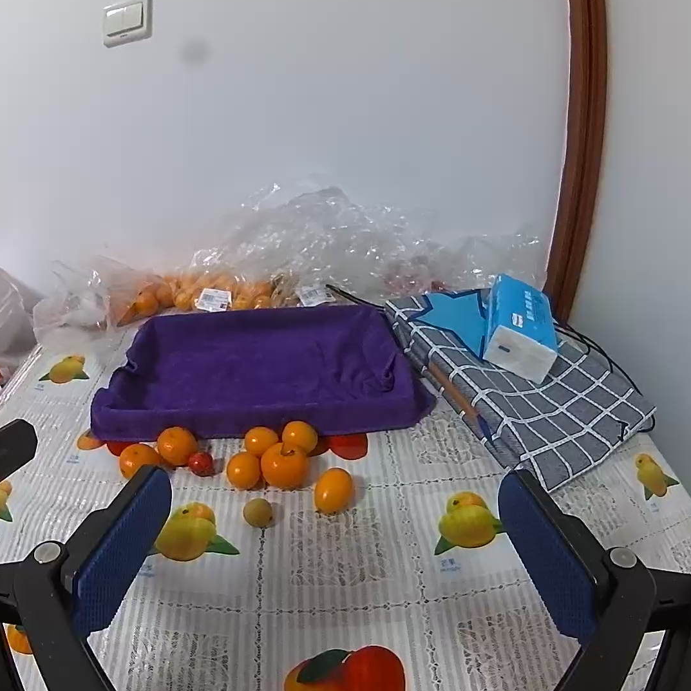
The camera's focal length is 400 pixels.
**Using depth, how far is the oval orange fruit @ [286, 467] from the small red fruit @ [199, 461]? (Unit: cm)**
Approximately 8.6 centimeters.

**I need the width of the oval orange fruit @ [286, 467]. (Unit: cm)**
Approximately 4.2 centimeters.

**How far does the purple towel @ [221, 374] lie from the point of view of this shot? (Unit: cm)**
Approximately 47.8 centimeters.

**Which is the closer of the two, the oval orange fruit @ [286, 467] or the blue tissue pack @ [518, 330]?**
The oval orange fruit.

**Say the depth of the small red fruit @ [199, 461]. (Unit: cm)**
Approximately 35.0 centimeters.

